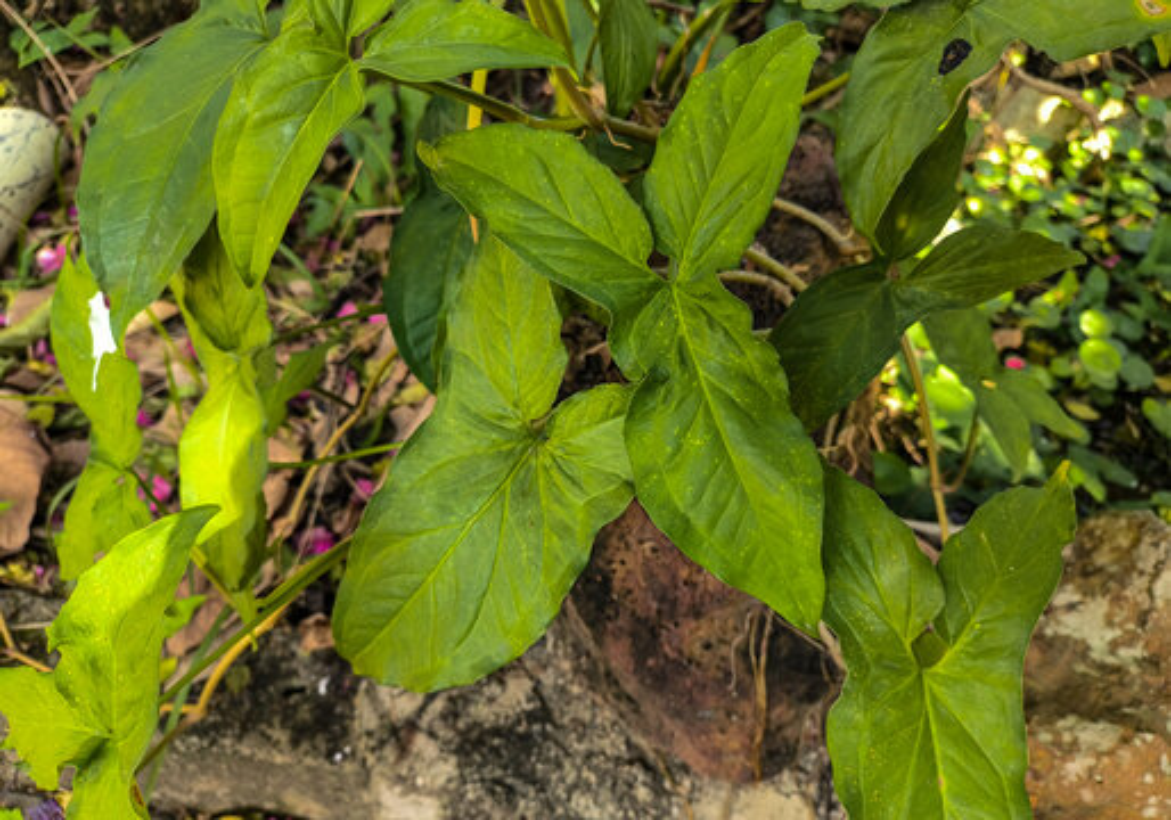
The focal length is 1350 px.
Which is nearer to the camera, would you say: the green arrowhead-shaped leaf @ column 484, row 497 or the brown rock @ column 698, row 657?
the green arrowhead-shaped leaf
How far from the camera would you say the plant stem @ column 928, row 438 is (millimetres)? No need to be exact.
540 mm
